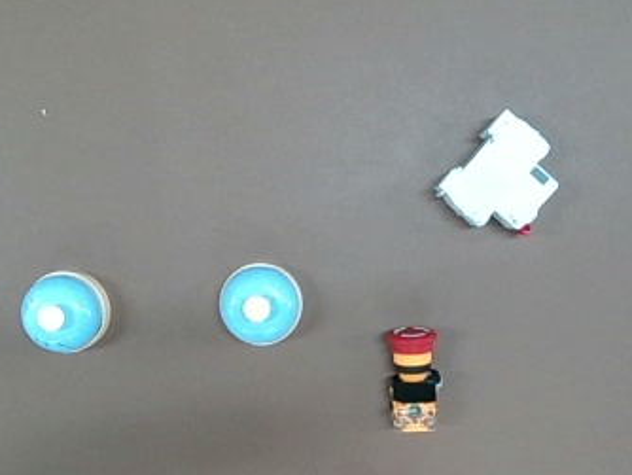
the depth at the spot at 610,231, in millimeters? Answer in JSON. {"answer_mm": 565}
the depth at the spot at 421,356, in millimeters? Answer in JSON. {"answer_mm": 543}
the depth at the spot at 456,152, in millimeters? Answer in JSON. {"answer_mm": 568}
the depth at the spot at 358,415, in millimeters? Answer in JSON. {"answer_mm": 578}
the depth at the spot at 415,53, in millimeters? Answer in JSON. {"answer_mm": 567}
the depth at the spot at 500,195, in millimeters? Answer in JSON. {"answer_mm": 535}
